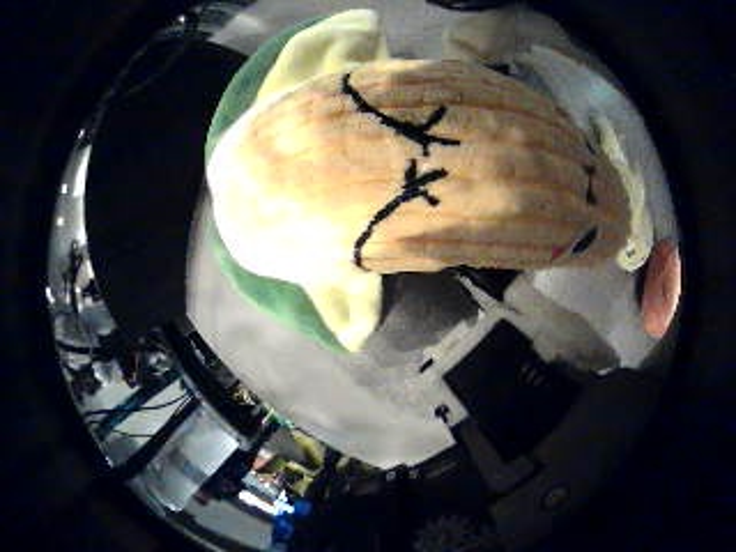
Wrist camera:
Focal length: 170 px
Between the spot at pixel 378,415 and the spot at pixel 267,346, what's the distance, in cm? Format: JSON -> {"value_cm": 12.1}
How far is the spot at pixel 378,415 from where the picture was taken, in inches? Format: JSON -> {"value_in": 5.0}
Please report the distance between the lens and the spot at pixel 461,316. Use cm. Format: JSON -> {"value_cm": 7.5}
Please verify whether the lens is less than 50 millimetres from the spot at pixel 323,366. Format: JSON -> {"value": false}
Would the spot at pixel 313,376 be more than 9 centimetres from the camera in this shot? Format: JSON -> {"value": true}
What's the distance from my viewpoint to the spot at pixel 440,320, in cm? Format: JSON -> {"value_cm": 7.9}
